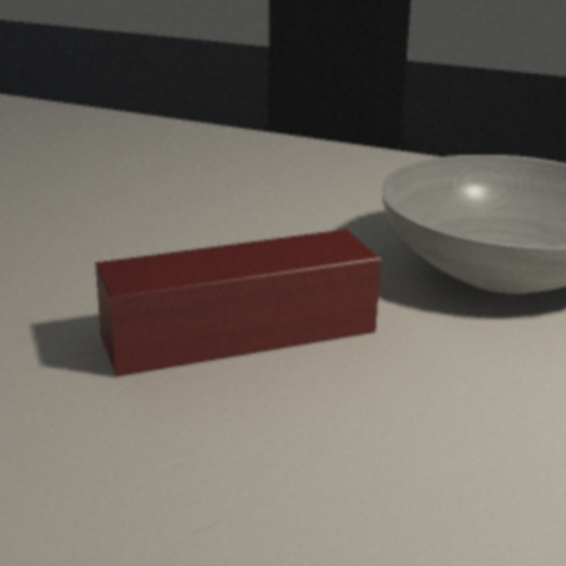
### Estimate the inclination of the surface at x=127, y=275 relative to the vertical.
90 deg

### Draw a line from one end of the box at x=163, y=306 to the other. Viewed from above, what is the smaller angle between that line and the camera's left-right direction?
21 deg

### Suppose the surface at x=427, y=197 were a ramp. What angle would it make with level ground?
51 deg

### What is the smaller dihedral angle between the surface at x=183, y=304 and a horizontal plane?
90 deg

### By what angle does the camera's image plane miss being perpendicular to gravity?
64 deg

